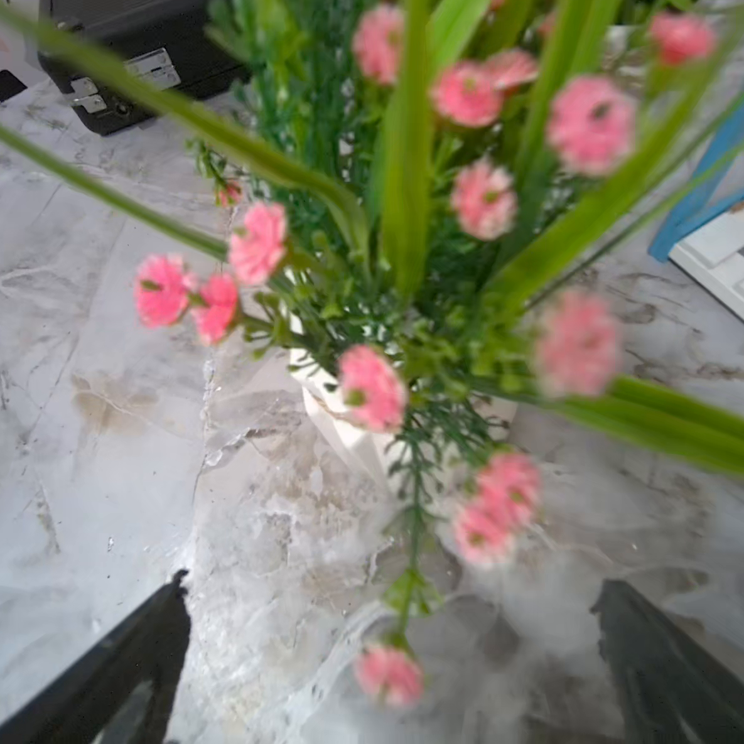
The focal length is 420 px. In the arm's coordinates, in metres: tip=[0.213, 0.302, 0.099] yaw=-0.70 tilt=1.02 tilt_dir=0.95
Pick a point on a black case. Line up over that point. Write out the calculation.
Black case: pixel (138, 23)
Where the gripper would land: (424, 620)
Offset right in the image ≈ -0.189 m
Offset up in the image ≈ 0.340 m
Image right, in the arm's axes = (cos(yaw), sin(yaw)) = (cos(-0.70), sin(-0.70)) = (0.765, -0.644)
Image up, in the arm's axes = (-sin(yaw), cos(yaw)) = (0.644, 0.765)
Move = offset right * image right + offset up * image up = -0.189 * (0.765, -0.644) + 0.340 * (0.644, 0.765) = (0.074, 0.382) m
New position = tip + move = (0.213, 0.302) + (0.074, 0.382) = (0.287, 0.684) m
Length of the move = sqrt(0.074^2 + 0.382^2) = 0.389 m
Already lined up (within 0.02 m)? 0.389 >= 0.02, so no
